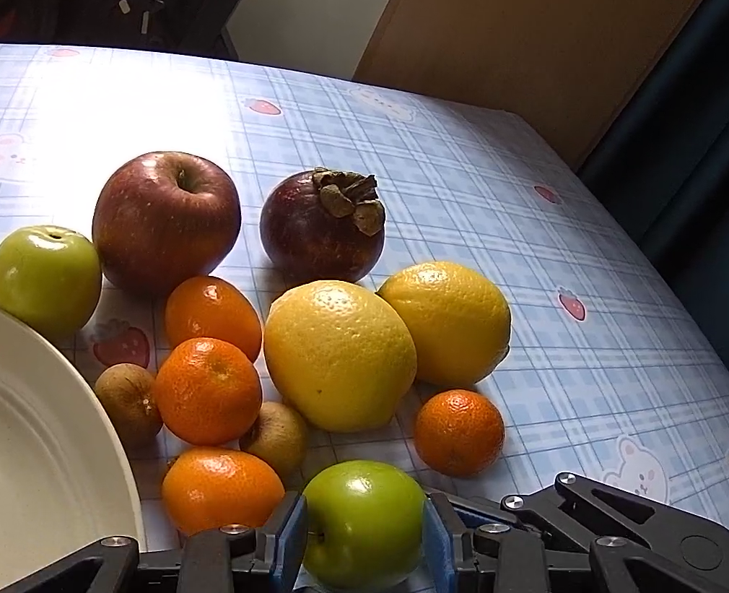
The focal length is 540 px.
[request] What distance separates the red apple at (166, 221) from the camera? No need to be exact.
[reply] 183 millimetres.
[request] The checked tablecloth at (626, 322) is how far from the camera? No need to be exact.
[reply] 363 millimetres.
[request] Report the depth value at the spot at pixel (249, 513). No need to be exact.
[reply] 141 millimetres.
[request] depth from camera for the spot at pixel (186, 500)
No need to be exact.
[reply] 141 millimetres.
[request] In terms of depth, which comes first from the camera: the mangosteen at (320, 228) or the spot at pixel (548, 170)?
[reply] The mangosteen at (320, 228).
